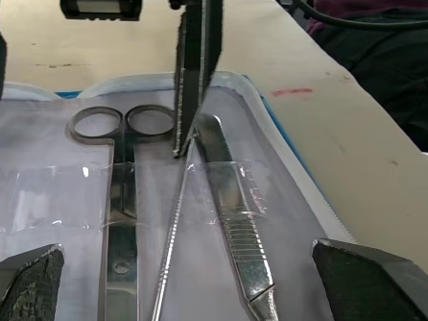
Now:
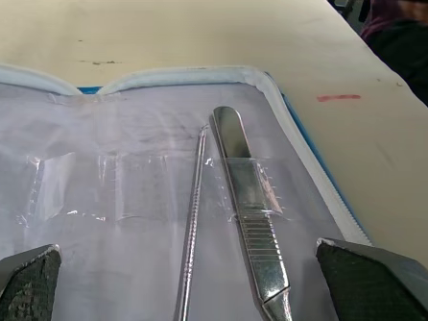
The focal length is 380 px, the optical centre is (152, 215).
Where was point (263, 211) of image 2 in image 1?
[246, 213]
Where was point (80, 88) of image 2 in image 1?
[58, 93]
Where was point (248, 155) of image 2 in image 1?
[229, 158]
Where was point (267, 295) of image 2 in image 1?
[252, 294]
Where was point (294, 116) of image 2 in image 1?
[273, 119]
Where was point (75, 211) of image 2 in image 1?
[59, 221]
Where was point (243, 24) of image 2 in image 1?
hidden
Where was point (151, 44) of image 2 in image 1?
[129, 51]
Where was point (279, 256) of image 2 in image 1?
[263, 255]
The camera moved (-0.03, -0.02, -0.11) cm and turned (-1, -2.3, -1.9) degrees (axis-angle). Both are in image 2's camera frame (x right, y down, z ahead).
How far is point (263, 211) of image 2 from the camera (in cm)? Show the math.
Same point in image 1: (246, 213)
Lens distortion: small
With the camera's turn undone = (246, 213) rotated by (1, 2.3, 1.9) degrees = (262, 210)
Shift in x = 262 − 263 = -1 px, too small to triangulate
Depth ≈ 11.4 cm
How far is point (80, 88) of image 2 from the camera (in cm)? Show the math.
Same point in image 1: (58, 93)
Lens distortion: small
With the camera's turn undone = (58, 93) rotated by (1, 2.3, 1.9) degrees = (78, 84)
Shift in y = 84 − 88 = -4 px, too small to triangulate
Depth ≈ 17.1 cm
